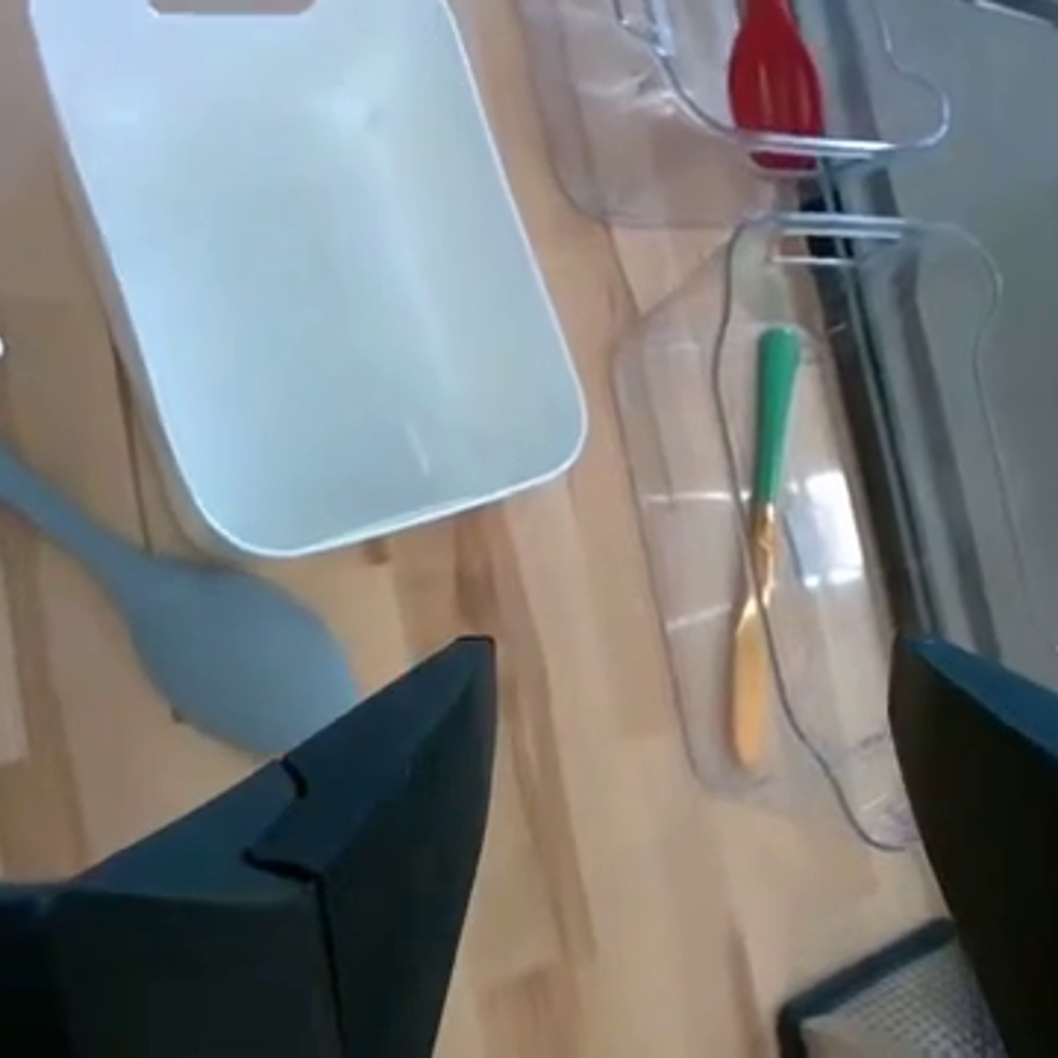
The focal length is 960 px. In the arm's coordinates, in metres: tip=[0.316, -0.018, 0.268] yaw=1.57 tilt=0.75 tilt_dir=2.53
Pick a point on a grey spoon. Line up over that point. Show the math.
Grey spoon: at (248, 665)
Going straight down, the gripper lands at: (289, 729)
Error right in the image ≈ -0.017 m
Error up in the image ≈ 0.022 m
Image right, in the arm's axes = (cos(yaw), sin(yaw)) = (cos(1.57), sin(1.57)) = (0.001, 1.000)
Image up, in the arm's axes = (-sin(yaw), cos(yaw)) = (-1.000, 0.001)
Move = error right · image right + error up · image up = -0.017 · (0.001, 1.000) + 0.022 · (-1.000, 0.001) = (-0.022, -0.017) m
Goal = tip + move = (0.316, -0.018) + (-0.022, -0.017) = (0.294, -0.035) m
Length of the move = √((-0.022)² + (-0.017)²) = 0.028 m
Lined up already (within 0.02 m)? 0.028 ≥ 0.02, so no
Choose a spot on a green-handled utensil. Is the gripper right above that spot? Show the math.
Green-handled utensil: at (783, 339)
Going straight down, the gripper lands at: (289, 729)
Error right in the image ≈ 0.233 m
Error up in the image ≈ 0.205 m
Image right, in the arm's axes = (cos(yaw), sin(yaw)) = (cos(1.57), sin(1.57)) = (0.001, 1.000)
Image up, in the arm's axes = (-sin(yaw), cos(yaw)) = (-1.000, 0.001)
Move = error right · image right + error up · image up = 0.233 · (0.001, 1.000) + 0.205 · (-1.000, 0.001) = (-0.205, 0.233) m
Goal = tip + move = (0.316, -0.018) + (-0.205, 0.233) = (0.111, 0.215) m
Length of the move = √((-0.205)² + 0.233²) = 0.310 m
Lined up (within 0.02 m)? 0.310 ≥ 0.02, so no
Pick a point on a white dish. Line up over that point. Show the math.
White dish: at (345, 351)
Going straight down, the gripper lands at: (289, 729)
Error right in the image ≈ 0.008 m
Error up in the image ≈ 0.149 m
Image right, in the arm's axes = (cos(yaw), sin(yaw)) = (cos(1.57), sin(1.57)) = (0.001, 1.000)
Image up, in the arm's axes = (-sin(yaw), cos(yaw)) = (-1.000, 0.001)
Move = error right · image right + error up · image up = 0.008 · (0.001, 1.000) + 0.149 · (-1.000, 0.001) = (-0.149, 0.008) m
Goal = tip + move = (0.316, -0.018) + (-0.149, 0.008) = (0.167, -0.010) m
Length of the move = √((-0.149)² + 0.008²) = 0.149 m
Lined up already (within 0.02 m)? 0.149 ≥ 0.02, so no
